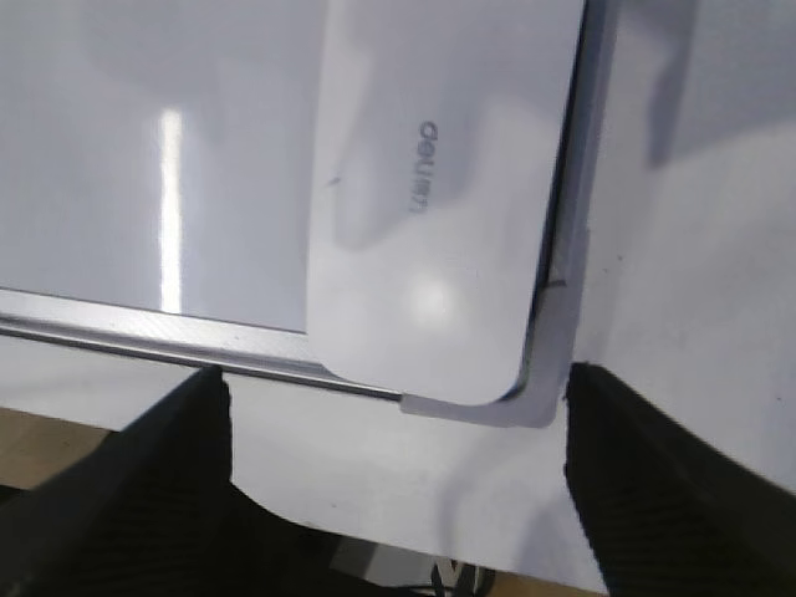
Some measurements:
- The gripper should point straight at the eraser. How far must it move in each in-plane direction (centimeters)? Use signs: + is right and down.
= [1.2, -2.9]
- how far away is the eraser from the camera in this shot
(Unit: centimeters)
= 15.7
